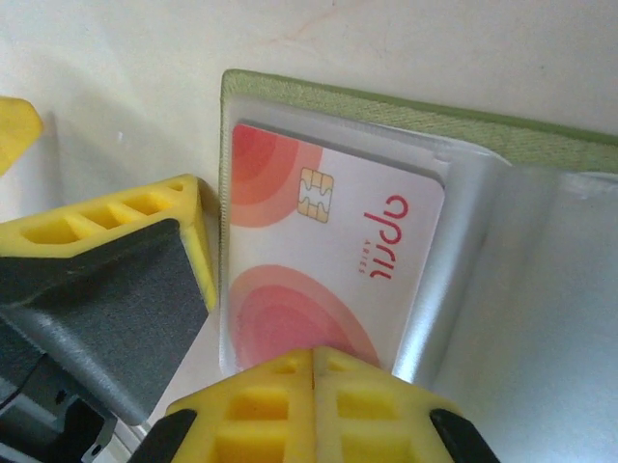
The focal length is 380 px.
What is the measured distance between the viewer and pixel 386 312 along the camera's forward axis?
0.297 ft

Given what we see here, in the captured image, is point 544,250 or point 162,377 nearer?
point 544,250

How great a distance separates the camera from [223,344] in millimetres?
138

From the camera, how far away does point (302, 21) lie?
0.285 feet

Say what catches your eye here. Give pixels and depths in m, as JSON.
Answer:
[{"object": "card holder", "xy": [435, 120], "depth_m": 0.076}]

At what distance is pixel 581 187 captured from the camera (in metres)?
0.067

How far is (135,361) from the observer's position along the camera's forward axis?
0.295 feet

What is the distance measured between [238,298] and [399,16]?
9.0cm

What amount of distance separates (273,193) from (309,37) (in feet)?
0.126

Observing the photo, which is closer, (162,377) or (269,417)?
(269,417)

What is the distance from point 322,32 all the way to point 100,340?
0.267 ft

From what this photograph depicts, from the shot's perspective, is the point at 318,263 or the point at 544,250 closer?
the point at 544,250

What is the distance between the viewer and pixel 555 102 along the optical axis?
65mm

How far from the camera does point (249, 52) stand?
98 millimetres

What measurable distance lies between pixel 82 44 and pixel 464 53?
136mm

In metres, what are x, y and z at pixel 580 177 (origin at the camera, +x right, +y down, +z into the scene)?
(0.048, -0.010, 0.066)

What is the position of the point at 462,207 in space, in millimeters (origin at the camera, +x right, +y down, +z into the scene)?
(31, -5, 76)

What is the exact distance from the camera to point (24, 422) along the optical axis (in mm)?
80
